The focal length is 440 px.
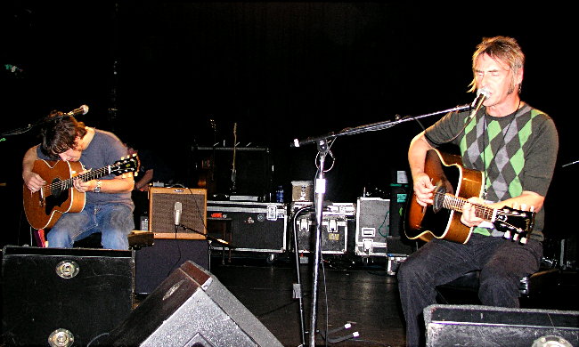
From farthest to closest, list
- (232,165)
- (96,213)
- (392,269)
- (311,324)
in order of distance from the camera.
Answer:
(232,165), (392,269), (96,213), (311,324)

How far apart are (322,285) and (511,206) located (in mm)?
3576

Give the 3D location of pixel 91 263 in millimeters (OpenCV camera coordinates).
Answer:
(-1156, 527, 2566)

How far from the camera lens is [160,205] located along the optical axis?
230 inches

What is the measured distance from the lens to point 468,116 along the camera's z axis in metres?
2.98

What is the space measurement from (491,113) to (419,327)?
4.76ft

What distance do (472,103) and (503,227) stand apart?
701mm

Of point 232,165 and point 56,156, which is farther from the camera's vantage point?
point 232,165

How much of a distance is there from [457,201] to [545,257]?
5292mm

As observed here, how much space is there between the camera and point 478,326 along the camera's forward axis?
1.39 meters

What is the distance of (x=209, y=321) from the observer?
61.1 inches

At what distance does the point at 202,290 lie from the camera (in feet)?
5.10

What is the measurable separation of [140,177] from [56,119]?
403cm

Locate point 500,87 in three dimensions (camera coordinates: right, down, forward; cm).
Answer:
(129, -53, 269)

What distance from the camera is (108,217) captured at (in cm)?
407

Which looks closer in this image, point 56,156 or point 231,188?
point 56,156

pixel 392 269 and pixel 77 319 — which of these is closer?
pixel 77 319

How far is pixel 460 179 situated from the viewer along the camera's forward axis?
9.24ft

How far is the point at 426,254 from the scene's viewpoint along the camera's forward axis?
281cm

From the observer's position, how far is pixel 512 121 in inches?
110

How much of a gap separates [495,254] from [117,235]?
3069 millimetres

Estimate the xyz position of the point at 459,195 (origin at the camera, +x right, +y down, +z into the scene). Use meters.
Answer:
(1.08, 0.14, 2.81)

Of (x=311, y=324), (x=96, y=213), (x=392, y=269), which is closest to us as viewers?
(x=311, y=324)
